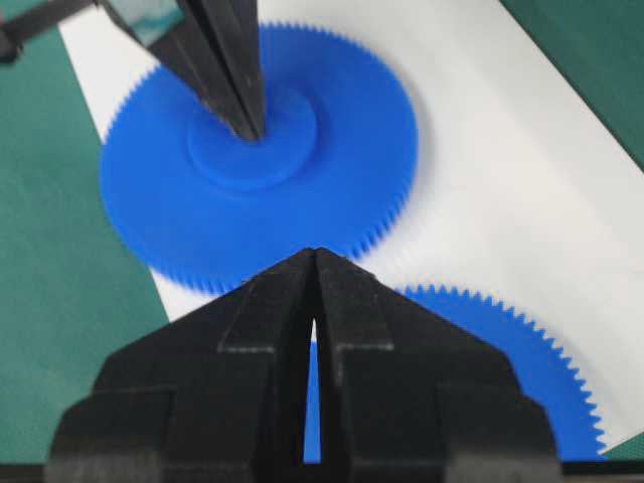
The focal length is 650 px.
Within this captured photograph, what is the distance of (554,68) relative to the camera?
317 millimetres

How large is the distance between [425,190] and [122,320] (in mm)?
150

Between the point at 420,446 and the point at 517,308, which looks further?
the point at 517,308

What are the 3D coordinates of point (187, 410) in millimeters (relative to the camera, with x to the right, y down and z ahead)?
(-14, 18, 73)

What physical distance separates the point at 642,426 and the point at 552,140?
13.0cm

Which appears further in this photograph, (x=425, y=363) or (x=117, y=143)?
(x=117, y=143)

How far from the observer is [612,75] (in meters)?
0.326

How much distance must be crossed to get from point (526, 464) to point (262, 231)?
0.227 meters

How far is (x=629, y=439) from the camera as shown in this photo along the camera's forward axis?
247mm

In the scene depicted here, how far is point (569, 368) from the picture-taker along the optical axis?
0.253 m

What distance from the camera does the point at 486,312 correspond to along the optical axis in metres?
0.267

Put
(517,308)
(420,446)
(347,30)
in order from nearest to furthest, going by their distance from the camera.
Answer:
1. (420,446)
2. (517,308)
3. (347,30)

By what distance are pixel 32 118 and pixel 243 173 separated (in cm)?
13.5

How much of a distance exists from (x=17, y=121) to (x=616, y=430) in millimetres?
323

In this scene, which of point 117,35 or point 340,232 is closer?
point 340,232

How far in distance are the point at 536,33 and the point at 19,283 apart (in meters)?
0.291

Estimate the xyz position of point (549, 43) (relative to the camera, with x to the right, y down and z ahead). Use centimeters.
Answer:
(12.1, -10.8, 34.2)

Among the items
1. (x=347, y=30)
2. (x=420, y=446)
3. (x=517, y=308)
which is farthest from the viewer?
(x=347, y=30)

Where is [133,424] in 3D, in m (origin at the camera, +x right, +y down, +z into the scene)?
(-0.020, 0.019, 0.070)

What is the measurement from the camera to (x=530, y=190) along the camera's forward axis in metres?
0.293

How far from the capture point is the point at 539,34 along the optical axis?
1.133 ft

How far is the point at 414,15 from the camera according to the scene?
0.341m

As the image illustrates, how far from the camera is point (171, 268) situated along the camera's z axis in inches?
11.19
